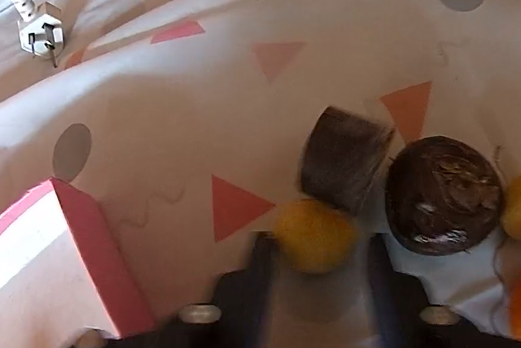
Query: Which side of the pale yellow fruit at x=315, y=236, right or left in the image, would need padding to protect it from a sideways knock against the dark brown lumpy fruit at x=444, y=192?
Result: Right
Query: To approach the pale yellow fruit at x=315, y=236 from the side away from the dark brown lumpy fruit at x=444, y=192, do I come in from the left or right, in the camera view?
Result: Left
